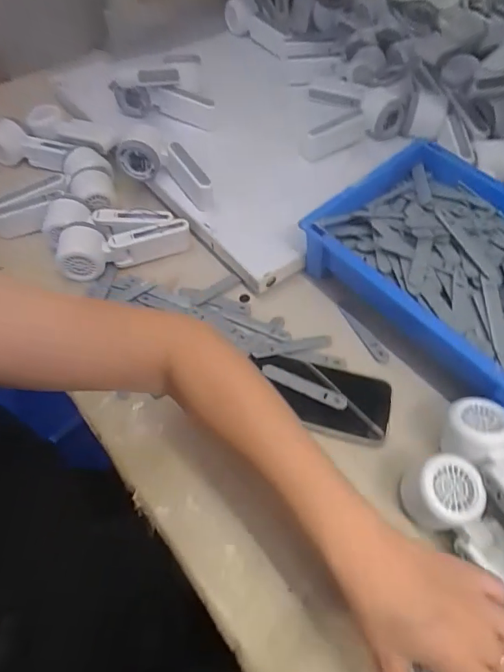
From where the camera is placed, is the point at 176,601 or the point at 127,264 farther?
the point at 127,264

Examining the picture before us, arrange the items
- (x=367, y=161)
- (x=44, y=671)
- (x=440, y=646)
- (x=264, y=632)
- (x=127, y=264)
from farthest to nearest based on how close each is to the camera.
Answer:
(x=367, y=161)
(x=127, y=264)
(x=44, y=671)
(x=264, y=632)
(x=440, y=646)

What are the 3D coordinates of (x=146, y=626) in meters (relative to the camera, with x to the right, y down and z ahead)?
(-0.113, 0.311, 0.483)

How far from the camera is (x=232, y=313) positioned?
1.789ft

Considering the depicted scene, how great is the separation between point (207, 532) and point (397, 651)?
7.62 inches

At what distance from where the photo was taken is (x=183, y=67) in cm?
71.1

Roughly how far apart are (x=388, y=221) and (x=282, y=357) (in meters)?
0.200

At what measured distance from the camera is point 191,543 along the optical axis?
412 millimetres

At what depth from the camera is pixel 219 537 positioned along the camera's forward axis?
41.5 cm

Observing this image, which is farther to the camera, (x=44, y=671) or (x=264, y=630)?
(x=44, y=671)

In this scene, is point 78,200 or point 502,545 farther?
point 78,200

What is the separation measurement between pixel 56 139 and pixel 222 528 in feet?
1.942

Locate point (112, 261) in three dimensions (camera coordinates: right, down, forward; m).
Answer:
(-0.178, -0.094, 0.573)

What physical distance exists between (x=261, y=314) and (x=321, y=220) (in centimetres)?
13.1

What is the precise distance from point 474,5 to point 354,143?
0.448m

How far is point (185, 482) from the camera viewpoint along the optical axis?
446 mm

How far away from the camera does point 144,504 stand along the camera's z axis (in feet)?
1.403

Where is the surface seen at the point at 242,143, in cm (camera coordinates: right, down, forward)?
(-1.4, -30.1, 70.2)

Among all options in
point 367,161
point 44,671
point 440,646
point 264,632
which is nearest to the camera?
point 440,646

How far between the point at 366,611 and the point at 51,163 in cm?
70.5

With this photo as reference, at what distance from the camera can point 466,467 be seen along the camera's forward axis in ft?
1.265

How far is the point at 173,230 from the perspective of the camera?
577mm

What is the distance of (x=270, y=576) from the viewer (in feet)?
1.290
